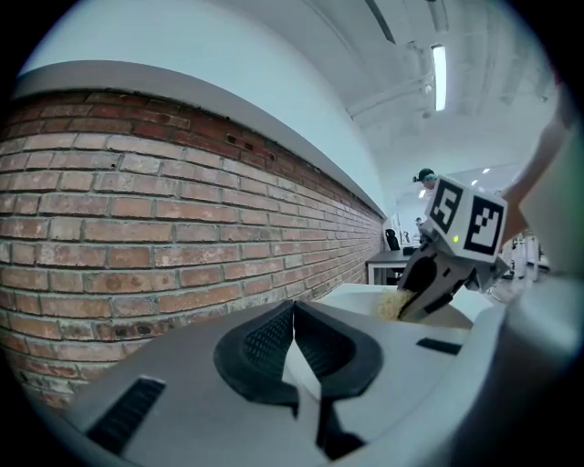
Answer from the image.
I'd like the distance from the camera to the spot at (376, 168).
The spot at (376, 168) is at a depth of 2414 millimetres.
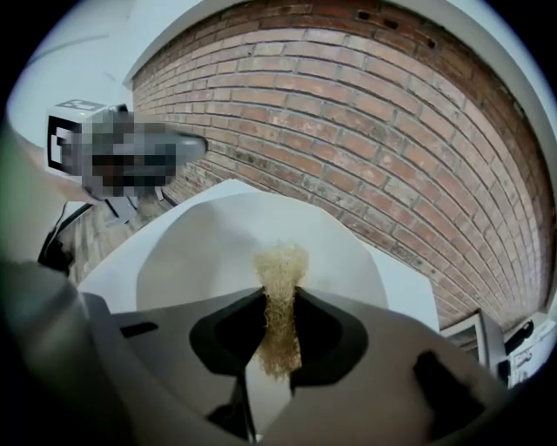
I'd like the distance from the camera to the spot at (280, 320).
The spot at (280, 320) is at a depth of 82 millimetres.
